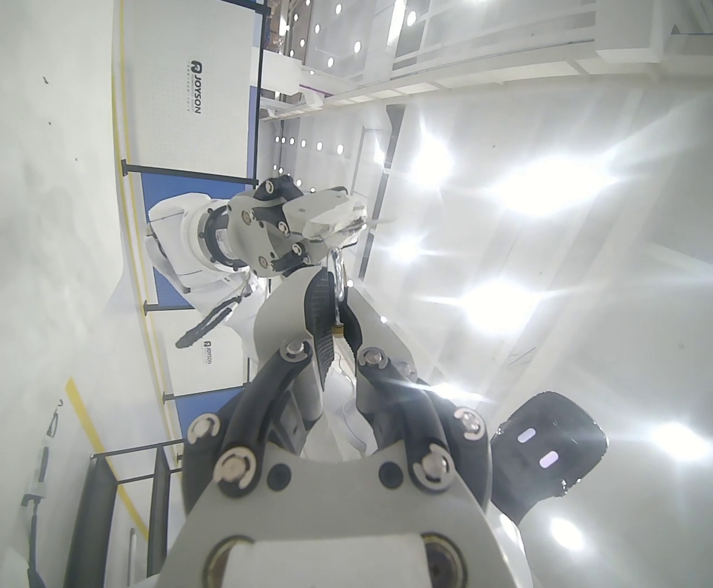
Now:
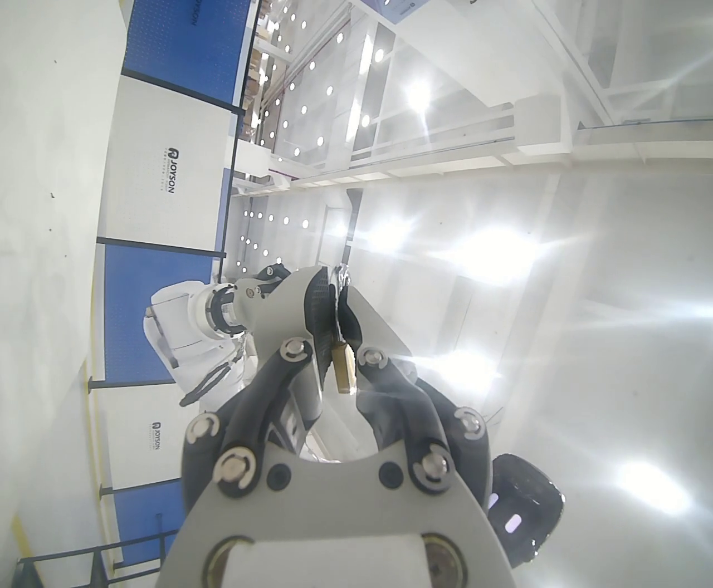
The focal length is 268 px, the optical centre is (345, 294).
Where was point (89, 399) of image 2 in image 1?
[146, 320]
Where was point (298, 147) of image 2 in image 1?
[332, 56]
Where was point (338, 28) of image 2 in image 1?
out of view
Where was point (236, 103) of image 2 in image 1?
[260, 2]
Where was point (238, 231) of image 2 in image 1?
[270, 160]
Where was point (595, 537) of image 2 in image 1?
[610, 478]
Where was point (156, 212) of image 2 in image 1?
[185, 137]
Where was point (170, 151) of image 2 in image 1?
[193, 65]
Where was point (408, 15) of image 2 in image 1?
out of view
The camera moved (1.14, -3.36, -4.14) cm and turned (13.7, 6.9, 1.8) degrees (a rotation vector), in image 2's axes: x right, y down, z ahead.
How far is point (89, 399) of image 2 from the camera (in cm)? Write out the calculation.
In image 1: (146, 320)
Lens distortion: too large to triangulate
Estimated depth ≈ 268.6 cm
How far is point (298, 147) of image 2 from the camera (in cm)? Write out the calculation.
In image 1: (332, 56)
Lens distortion: too large to triangulate
Estimated depth ≈ 610.8 cm
